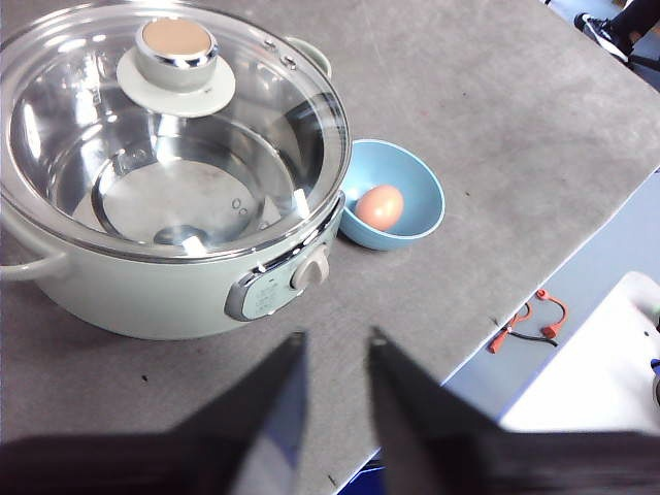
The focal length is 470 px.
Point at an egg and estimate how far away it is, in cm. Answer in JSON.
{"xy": [378, 205], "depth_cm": 46.0}
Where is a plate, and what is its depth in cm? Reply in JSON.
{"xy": [424, 223], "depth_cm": 44.4}
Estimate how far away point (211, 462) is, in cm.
6.1
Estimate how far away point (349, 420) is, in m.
0.37
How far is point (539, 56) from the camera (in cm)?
74.3
